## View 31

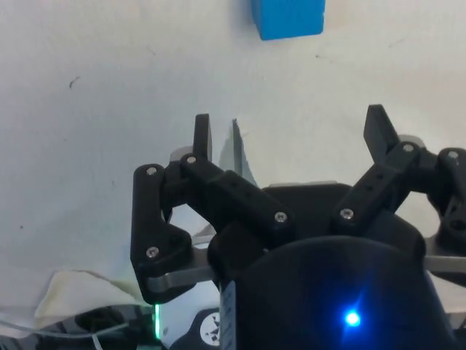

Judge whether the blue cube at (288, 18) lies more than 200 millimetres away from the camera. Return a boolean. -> True
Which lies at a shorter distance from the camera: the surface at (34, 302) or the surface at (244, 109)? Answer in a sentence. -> That's the surface at (244, 109).
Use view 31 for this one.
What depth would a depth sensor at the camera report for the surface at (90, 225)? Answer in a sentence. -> The depth is 536 millimetres.
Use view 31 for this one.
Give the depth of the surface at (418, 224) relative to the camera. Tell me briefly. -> 592 millimetres or so.
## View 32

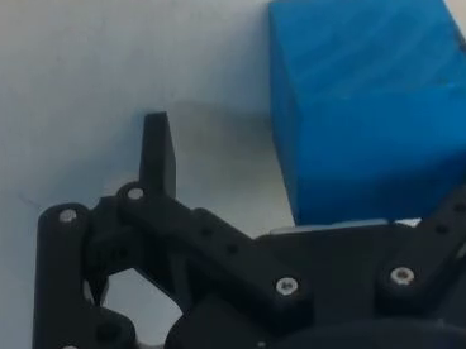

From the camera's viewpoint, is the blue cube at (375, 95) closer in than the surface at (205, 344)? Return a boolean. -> False
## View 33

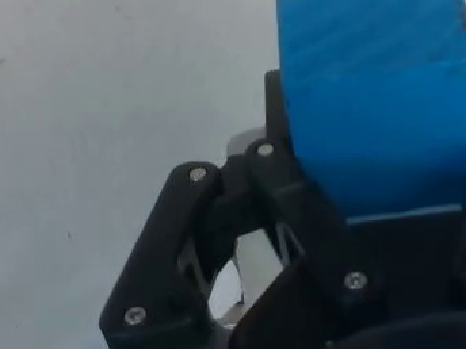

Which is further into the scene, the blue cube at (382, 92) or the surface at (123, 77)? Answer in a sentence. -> The surface at (123, 77) is farther.
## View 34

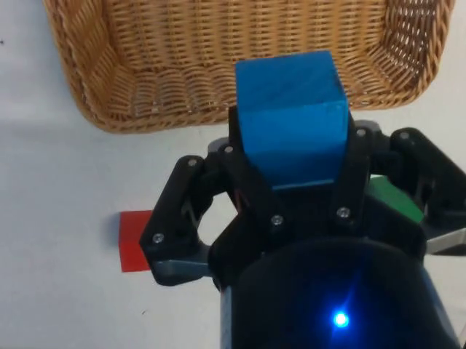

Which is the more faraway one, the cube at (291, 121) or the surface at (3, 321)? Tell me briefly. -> The surface at (3, 321), by depth.
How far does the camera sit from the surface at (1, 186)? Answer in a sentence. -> The surface at (1, 186) sits about 463 millimetres away.
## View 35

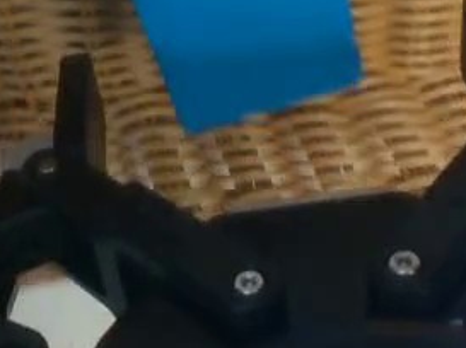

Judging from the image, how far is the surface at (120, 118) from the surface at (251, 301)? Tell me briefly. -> About 196 millimetres apart.
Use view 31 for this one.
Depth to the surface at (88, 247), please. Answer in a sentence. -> The camera is 562 millimetres from the surface at (88, 247).
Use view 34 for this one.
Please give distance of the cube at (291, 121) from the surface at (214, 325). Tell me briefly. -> Estimated: 574 millimetres.
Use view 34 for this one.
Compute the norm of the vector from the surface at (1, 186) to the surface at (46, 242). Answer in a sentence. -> I'd say 92 millimetres.
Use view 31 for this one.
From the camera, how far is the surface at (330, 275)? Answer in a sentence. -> That's 113 millimetres.
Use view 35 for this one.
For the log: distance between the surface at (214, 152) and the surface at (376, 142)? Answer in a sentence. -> It comes to 50 millimetres.
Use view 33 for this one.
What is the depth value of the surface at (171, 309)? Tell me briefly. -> Somewhere near 152 millimetres.
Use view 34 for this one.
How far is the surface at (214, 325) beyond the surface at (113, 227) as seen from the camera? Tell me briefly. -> Estimated 160 millimetres.
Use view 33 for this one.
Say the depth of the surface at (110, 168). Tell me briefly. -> Roughly 508 millimetres from the viewpoint.
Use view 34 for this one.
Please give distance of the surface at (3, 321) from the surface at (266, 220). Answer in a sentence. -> I'd say 595 millimetres.
